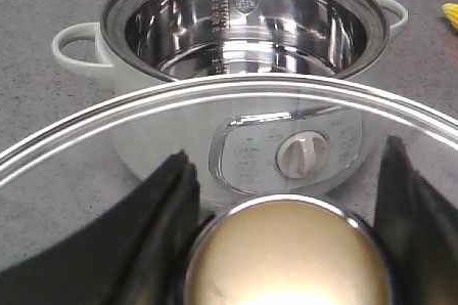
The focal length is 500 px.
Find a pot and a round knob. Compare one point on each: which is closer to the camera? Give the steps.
Pot: at (210, 17), depth ≈ 51.2 cm
Round knob: at (303, 153), depth ≈ 34.7 cm
Depths: 34.7 < 51.2
Answer: round knob
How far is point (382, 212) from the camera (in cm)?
11.9
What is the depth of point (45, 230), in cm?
38.0
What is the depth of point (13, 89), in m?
0.530
